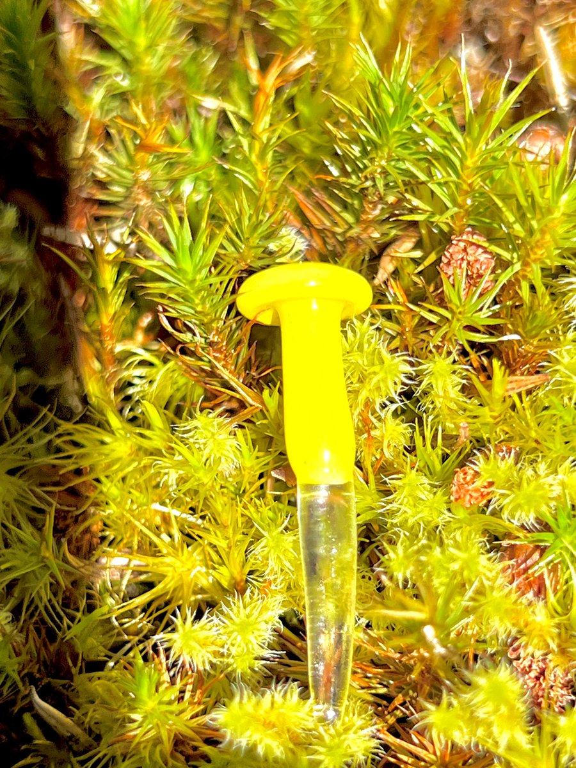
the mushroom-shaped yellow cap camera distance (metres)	0.09
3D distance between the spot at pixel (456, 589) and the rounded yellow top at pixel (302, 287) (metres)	0.04
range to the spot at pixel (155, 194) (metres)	0.10
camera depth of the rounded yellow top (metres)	0.09
